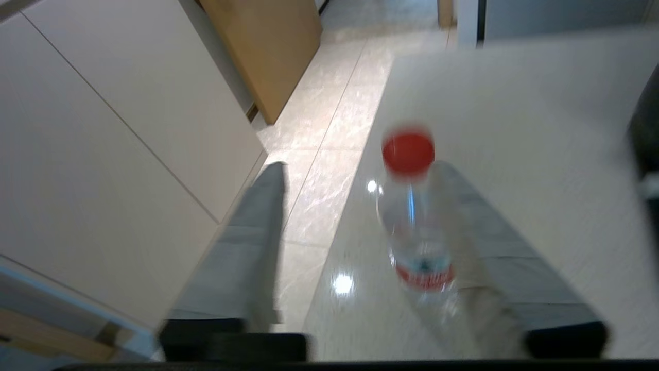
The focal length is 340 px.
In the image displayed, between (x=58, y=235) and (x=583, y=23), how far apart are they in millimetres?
2204

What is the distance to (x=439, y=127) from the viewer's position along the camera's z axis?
52.1 cm

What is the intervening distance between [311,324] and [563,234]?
299 mm

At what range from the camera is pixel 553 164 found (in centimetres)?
41.8

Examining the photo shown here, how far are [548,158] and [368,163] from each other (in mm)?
238

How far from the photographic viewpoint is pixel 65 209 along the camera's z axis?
3.361 feet

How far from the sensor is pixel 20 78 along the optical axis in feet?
2.97

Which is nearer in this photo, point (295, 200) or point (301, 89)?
point (295, 200)

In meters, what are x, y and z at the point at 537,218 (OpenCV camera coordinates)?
(0.238, 0.032, 0.382)

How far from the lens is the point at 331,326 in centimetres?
38.2

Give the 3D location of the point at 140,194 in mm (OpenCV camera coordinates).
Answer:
(-708, 15, 1240)

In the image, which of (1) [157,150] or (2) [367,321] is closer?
(2) [367,321]

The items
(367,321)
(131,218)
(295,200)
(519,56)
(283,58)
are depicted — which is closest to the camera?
(367,321)

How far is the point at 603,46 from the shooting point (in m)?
0.52

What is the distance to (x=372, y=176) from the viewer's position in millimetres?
498

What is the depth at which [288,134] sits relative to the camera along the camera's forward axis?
202.1 cm

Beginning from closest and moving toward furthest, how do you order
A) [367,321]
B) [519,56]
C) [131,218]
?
[367,321], [519,56], [131,218]

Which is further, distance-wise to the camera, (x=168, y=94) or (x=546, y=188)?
(x=168, y=94)

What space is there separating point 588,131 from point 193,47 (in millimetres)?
1436

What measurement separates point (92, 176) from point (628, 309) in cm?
131.9

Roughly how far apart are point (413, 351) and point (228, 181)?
146.7 centimetres

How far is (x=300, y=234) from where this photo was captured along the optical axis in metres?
1.52

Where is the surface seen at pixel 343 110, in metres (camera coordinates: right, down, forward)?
(0.076, -0.484, 2.013)
